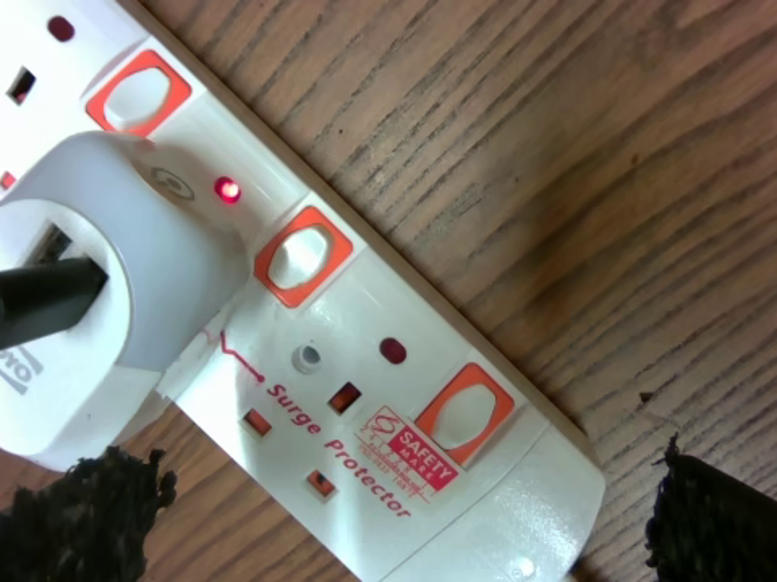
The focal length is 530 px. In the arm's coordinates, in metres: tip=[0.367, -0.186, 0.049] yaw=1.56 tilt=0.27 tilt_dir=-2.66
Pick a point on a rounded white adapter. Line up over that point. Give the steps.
Rounded white adapter: pixel (55, 398)
Spot straight below the gripper: (426, 411)
Error right in the image ≈ -0.068 m
Error up in the image ≈ 0.012 m
Image right, in the arm's axes = (cos(yaw), sin(yaw)) = (cos(1.56), sin(1.56)) = (0.011, 1.000)
Image up, in the arm's axes = (-sin(yaw), cos(yaw)) = (-1.000, 0.011)
Move = error right × image right + error up × image up = -0.068 × (0.011, 1.000) + 0.012 × (-1.000, 0.011) = (-0.013, -0.068) m
Goal = tip + move = (0.367, -0.186) + (-0.013, -0.068) = (0.354, -0.254) m
Length of the move = √((-0.013)² + (-0.068)²) = 0.069 m
Lined up to begin with (within 0.02 m)? 0.069 ≥ 0.02, so no
